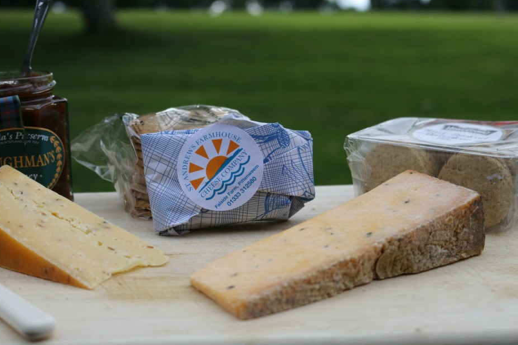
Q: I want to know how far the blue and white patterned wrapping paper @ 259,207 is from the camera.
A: Depth: 60.3 cm.
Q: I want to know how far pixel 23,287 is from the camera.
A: Depth: 51.9 cm.
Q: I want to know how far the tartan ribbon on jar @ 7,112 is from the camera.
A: Depth: 59.0 cm.
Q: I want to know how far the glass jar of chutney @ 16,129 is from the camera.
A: Depth: 59.7 cm.
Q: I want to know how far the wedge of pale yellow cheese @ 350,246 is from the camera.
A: Depth: 52.4 cm.
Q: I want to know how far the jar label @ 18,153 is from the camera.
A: Depth: 60.3 cm.
